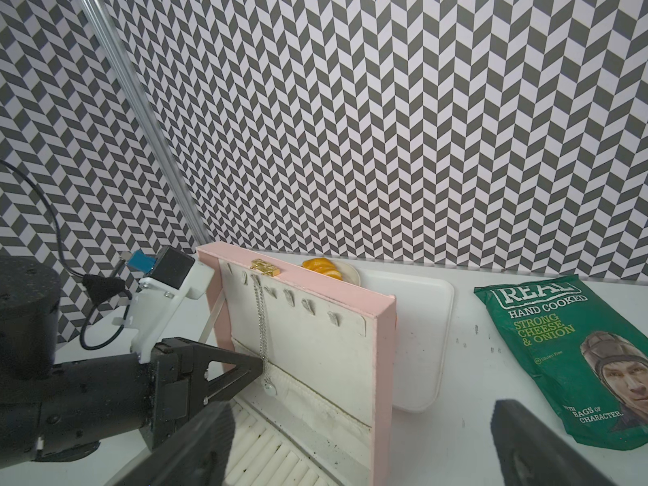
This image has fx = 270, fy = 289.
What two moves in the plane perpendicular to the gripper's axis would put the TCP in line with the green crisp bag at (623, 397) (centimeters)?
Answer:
31.4 cm to the right, 18.9 cm down
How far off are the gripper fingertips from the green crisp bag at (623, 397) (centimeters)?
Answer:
About 39.5 cm
